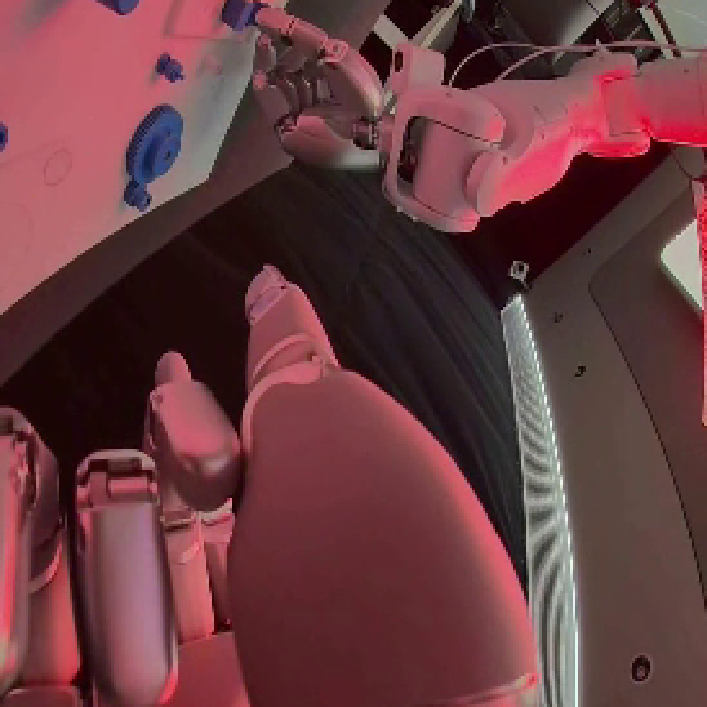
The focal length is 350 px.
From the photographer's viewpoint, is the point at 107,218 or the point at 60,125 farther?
the point at 107,218

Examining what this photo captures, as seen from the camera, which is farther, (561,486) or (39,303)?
(561,486)

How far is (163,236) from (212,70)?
0.712ft

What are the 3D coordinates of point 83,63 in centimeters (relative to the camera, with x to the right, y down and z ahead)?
(-13.8, -14.1, 13.4)

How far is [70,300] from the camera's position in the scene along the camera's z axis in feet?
0.93

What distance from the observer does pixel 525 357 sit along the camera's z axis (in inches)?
98.87

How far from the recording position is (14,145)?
0.12 meters

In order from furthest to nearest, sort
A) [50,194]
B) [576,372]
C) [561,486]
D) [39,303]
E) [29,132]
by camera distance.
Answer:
[576,372] > [561,486] > [39,303] > [50,194] > [29,132]

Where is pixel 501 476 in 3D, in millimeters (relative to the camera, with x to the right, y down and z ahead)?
(736, 444, 1595)

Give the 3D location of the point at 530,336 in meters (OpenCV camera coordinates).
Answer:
(1.418, -0.142, 2.675)

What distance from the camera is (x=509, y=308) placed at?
3.09 m

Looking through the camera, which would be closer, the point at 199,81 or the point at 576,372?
the point at 199,81

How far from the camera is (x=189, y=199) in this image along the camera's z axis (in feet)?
1.41

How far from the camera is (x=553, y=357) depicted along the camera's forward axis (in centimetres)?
233.9

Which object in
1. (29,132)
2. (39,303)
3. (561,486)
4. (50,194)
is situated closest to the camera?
(29,132)

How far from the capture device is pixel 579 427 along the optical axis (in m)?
1.80

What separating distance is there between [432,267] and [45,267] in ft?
6.83

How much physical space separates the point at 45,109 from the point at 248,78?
0.858 feet

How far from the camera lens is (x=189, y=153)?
33.3 centimetres

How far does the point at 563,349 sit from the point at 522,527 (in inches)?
48.02

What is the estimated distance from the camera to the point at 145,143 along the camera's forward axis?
230 millimetres

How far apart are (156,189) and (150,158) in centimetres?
7.6

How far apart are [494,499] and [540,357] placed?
52.95 inches
